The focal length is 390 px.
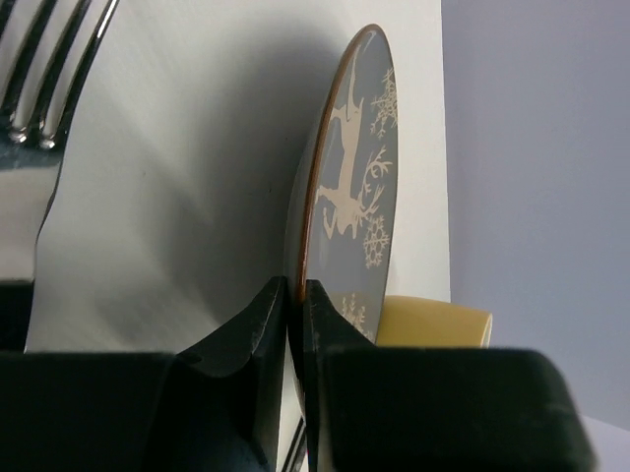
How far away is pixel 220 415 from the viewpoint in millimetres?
55

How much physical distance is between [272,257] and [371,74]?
0.11 metres

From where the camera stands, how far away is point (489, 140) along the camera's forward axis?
0.50 metres

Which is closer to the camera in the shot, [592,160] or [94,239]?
[94,239]

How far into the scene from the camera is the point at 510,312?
72.8 centimetres

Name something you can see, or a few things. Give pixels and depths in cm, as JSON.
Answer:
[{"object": "fork", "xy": [20, 197], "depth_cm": 10.4}, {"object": "plate", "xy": [359, 177], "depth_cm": 22.8}]

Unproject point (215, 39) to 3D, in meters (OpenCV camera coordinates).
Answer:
(-0.038, -0.081, 0.152)

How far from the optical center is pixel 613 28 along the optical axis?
0.36 meters

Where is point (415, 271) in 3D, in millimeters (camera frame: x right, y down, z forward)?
(131, 37, 480)

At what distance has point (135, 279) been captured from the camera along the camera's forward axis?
0.14m

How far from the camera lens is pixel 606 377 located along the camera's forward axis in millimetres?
729

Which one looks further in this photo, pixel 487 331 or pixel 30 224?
pixel 487 331

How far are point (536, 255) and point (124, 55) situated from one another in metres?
0.64

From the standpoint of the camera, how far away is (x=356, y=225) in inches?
9.39

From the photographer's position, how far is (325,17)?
21.5 cm

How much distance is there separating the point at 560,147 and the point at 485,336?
0.31m

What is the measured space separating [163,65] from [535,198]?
1.748 feet

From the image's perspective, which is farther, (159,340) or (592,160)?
(592,160)
